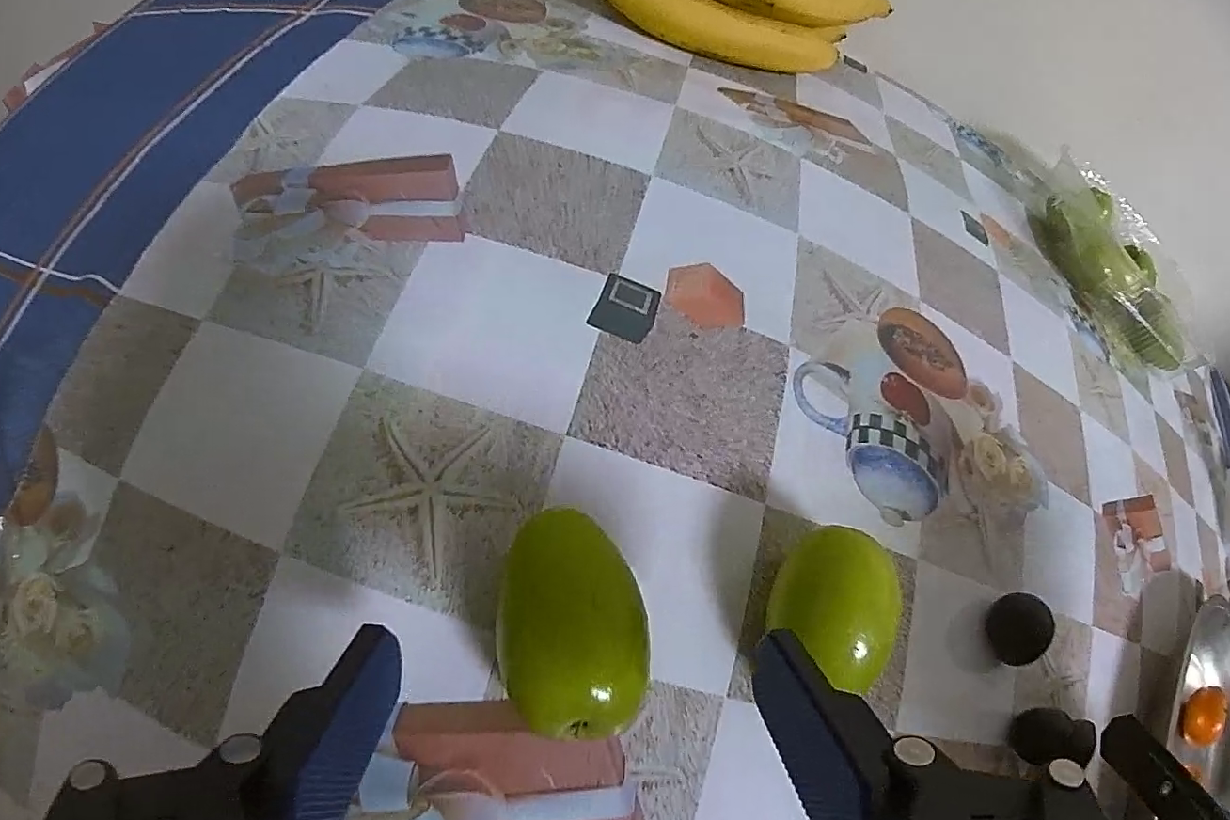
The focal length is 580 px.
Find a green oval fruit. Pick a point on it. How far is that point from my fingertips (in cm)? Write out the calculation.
Where the fingertips would meet: at (570, 627), depth ≈ 13.1 cm
Green oval fruit: at (574, 636), depth ≈ 12.2 cm
Ahead = object depth − fingertip depth = 12.2 − 13.1 = -0.9 cm
Right of the fingertips ≈ 0.1 cm
Down from the fingertips ≈ -0.1 cm
Straight-line distance = √(ahead² + right² + down²) = √((-0.9)² + 0.1² + (-0.1)²) = 0.9 cm
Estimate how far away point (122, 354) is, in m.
0.157
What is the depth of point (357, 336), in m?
0.173
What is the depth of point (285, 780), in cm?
6.3
